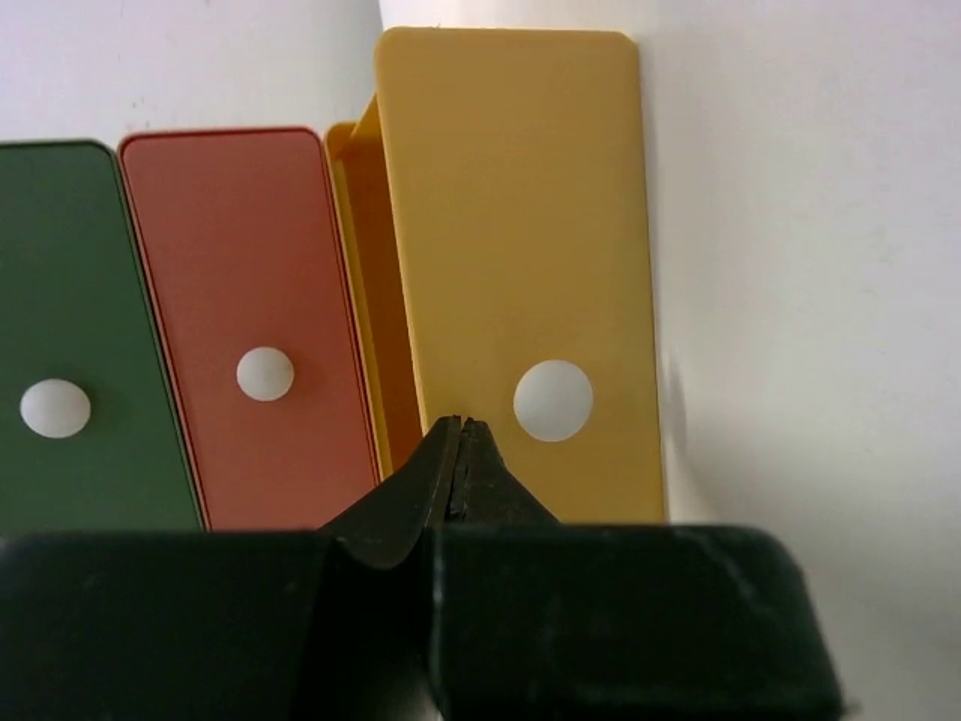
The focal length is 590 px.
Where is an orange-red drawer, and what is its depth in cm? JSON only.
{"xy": [234, 217], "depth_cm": 22.0}
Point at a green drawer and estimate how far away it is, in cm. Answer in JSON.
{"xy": [75, 311], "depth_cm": 21.1}
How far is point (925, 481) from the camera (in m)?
0.092
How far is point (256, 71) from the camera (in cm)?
51.3
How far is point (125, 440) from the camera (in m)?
0.223
